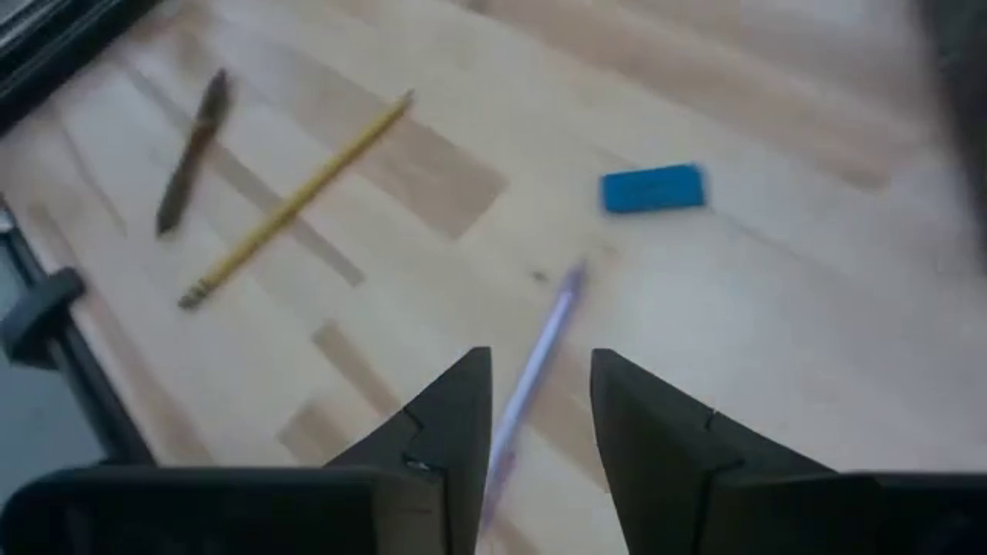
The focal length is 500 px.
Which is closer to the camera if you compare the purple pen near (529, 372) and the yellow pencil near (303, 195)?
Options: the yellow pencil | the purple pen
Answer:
the purple pen
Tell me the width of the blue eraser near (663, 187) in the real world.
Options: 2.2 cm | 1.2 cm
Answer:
2.2 cm
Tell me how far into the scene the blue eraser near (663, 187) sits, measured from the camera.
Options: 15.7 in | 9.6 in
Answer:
9.6 in
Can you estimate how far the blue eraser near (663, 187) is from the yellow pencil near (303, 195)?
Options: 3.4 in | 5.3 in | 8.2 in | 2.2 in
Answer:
8.2 in
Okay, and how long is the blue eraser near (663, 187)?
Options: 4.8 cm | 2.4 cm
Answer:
4.8 cm
